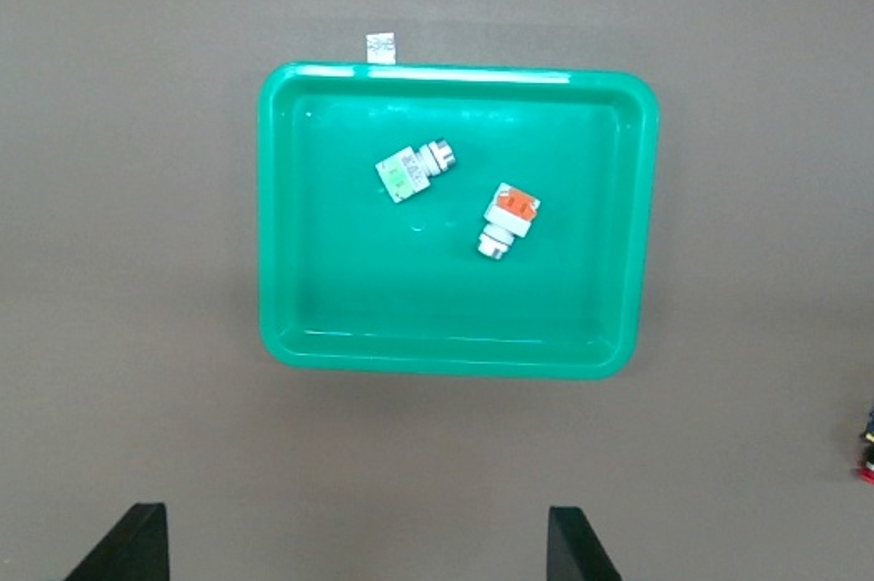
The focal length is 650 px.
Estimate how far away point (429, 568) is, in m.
0.642
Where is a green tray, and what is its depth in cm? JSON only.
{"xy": [374, 284], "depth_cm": 58.8}
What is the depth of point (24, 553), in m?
0.651
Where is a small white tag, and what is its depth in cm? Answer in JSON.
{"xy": [379, 43], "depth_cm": 54.7}
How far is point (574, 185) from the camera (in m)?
0.566
